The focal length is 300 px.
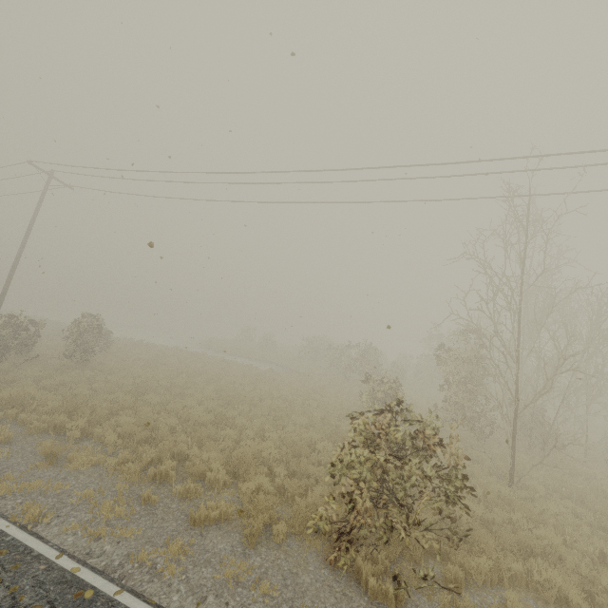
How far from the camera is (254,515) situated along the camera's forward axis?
22.2ft

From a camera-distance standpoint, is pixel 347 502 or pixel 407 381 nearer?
pixel 347 502

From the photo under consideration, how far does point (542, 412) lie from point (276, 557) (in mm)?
15128

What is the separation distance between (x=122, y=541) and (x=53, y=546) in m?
1.07

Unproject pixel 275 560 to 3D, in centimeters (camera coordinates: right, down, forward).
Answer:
(-56, 499, 590)

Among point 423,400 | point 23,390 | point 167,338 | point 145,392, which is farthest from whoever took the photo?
point 167,338

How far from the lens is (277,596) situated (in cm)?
517

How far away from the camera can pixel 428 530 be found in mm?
6012

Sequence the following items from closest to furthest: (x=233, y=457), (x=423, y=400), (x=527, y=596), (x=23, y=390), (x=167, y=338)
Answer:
(x=527, y=596) < (x=233, y=457) < (x=23, y=390) < (x=423, y=400) < (x=167, y=338)

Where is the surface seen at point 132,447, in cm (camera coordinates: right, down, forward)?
(-539, 452, 955)

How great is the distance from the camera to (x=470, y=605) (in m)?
5.25

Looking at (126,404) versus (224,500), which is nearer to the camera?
(224,500)

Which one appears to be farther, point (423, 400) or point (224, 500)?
point (423, 400)

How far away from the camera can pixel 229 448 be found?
9.87 meters

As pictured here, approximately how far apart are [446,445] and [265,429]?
25.1 ft

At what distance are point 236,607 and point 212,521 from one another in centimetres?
200

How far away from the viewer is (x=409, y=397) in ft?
70.0

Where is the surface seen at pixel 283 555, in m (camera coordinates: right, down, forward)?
(-0.41, 5.02, 6.07)

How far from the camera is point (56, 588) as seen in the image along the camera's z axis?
15.0ft

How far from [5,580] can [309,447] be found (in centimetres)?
755

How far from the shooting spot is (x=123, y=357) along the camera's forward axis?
21438 millimetres

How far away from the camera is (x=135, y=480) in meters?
7.75

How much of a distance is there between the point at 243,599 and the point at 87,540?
10.5 ft
